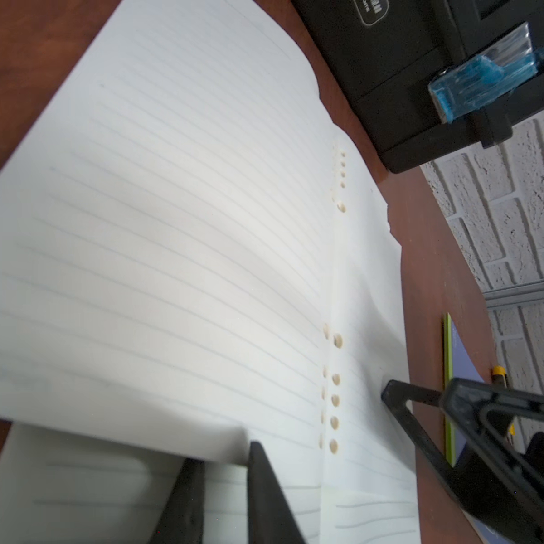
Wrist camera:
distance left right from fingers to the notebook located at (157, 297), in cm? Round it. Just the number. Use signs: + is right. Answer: -2
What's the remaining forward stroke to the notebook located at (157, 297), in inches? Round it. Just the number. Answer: 1
